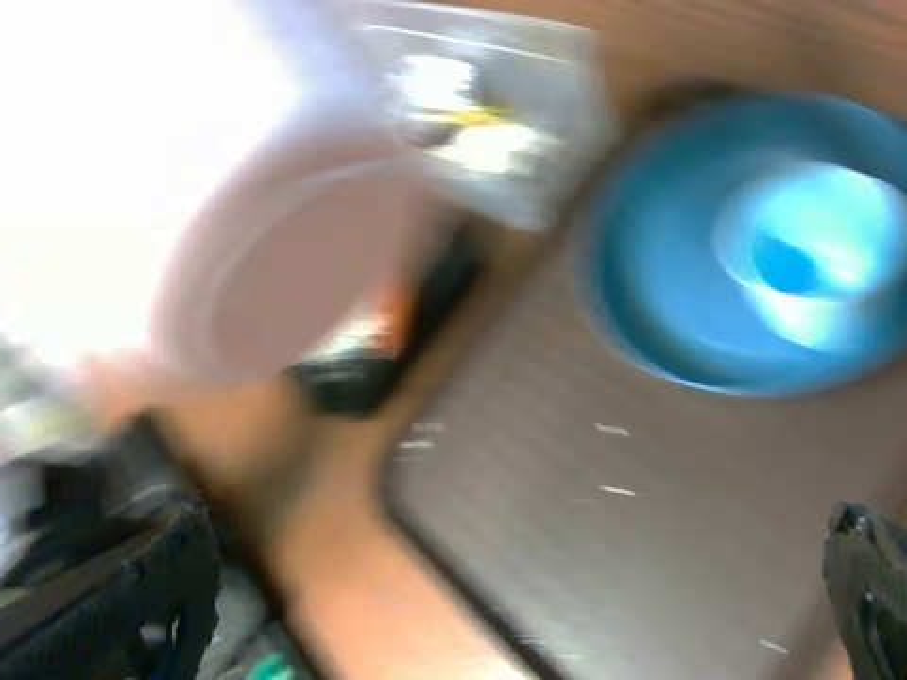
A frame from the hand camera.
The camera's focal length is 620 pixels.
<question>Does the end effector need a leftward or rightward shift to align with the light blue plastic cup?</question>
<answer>right</answer>
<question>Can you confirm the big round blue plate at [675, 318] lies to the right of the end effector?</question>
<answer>yes</answer>
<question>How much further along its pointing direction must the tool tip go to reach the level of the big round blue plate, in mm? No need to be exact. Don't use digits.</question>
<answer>three hundred two millimetres</answer>
